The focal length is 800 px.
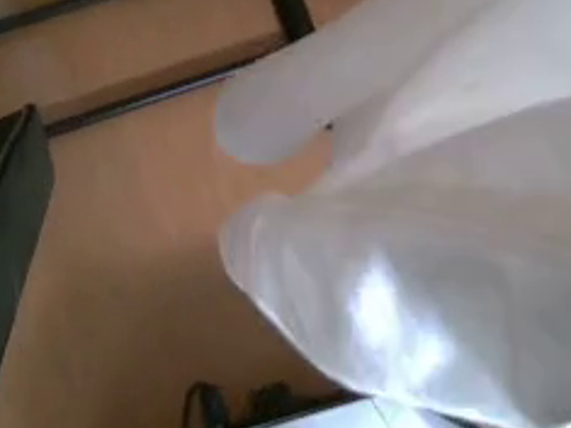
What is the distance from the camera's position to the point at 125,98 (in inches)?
45.22

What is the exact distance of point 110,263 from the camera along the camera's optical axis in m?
1.13

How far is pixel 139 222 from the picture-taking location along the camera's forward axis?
114.0 centimetres

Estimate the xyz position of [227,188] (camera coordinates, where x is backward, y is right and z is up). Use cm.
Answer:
(-115.9, -8.5, 3.9)

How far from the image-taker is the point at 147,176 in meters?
1.15

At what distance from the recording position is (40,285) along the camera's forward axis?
3.646 feet

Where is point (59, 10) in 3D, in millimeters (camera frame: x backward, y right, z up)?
(-1141, -328, 295)

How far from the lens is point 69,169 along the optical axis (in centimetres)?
113.1

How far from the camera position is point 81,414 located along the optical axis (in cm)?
110.8

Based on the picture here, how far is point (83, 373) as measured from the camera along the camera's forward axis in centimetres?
111.2

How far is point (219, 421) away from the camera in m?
0.91

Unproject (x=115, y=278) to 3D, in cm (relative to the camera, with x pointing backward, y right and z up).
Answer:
(-112.9, -23.9, -8.9)
